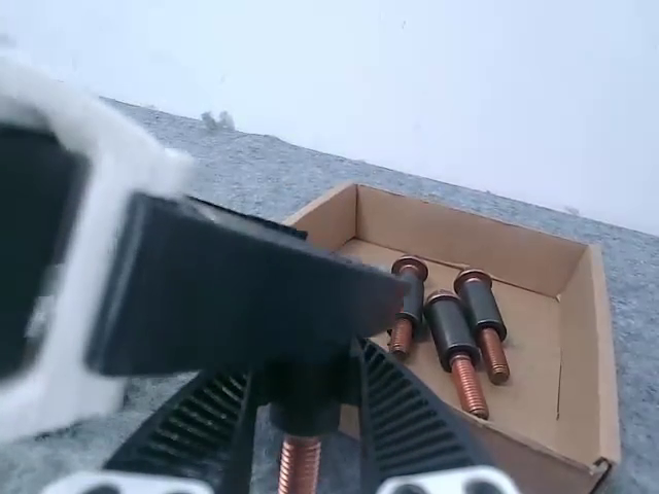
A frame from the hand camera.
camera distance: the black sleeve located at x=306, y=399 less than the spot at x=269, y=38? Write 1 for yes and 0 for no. 1
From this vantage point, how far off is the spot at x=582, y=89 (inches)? Roughly 14.2 in.
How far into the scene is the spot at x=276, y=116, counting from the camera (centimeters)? Roughly 49.0 cm.
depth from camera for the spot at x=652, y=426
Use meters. Roughly 0.201 m.
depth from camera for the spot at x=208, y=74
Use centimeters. Roughly 50.6 cm.
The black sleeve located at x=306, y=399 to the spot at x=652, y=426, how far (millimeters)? Roughly 174 mm.
